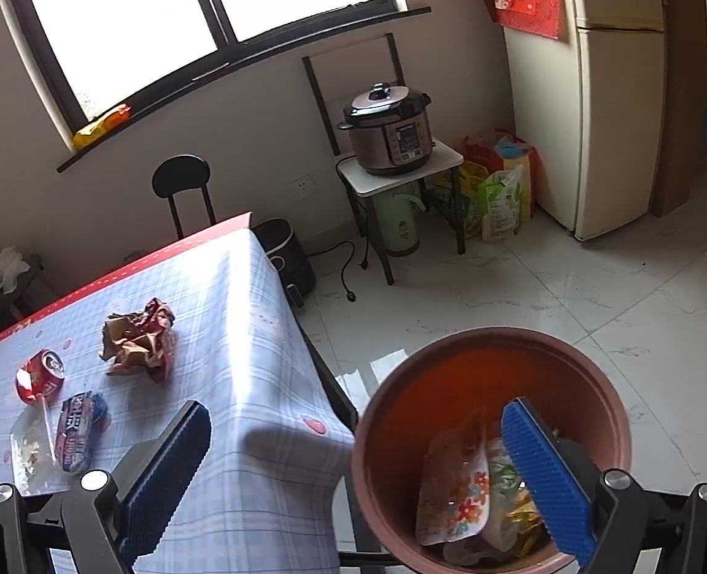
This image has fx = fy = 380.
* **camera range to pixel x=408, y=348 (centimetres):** 123.6
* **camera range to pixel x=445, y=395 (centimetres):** 40.7
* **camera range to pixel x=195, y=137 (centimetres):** 125.4
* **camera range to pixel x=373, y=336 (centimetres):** 130.8
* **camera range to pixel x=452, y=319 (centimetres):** 126.5
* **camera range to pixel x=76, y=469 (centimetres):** 32.3
